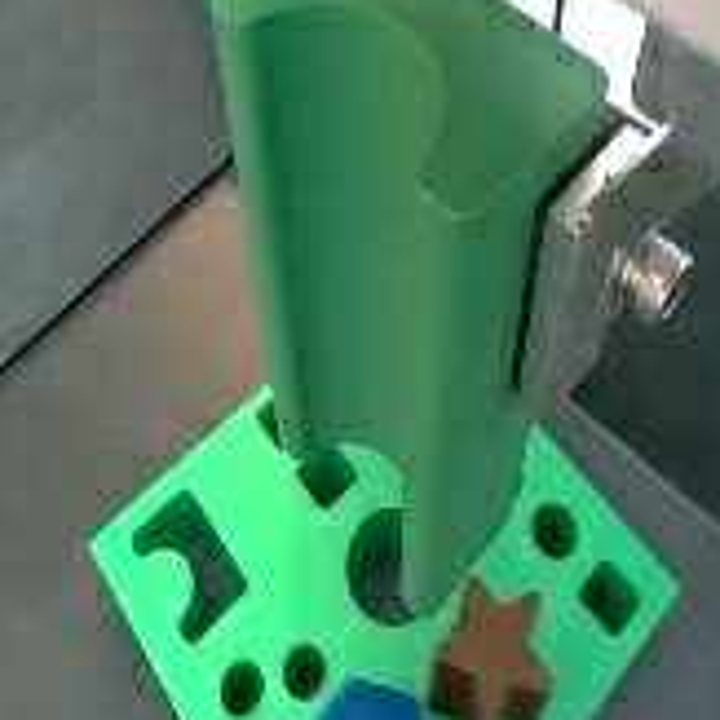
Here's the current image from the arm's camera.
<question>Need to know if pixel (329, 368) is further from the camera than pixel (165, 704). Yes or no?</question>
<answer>no</answer>
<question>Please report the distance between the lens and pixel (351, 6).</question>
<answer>125 mm</answer>
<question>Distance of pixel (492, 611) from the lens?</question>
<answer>307 mm</answer>
